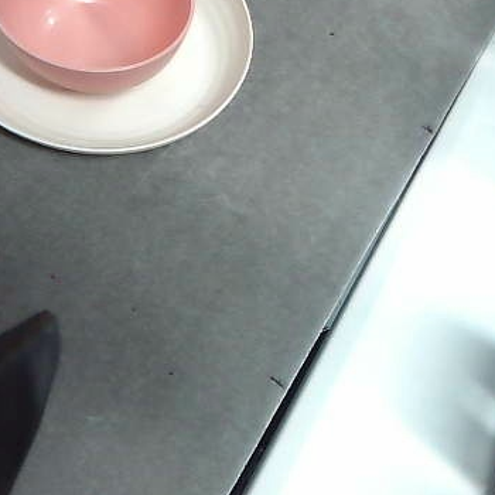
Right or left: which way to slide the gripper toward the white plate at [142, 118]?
Left
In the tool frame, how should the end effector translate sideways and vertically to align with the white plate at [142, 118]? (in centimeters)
Left by 10.3cm / down by 4.2cm
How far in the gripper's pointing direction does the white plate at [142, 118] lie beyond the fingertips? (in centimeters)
About 29.8cm
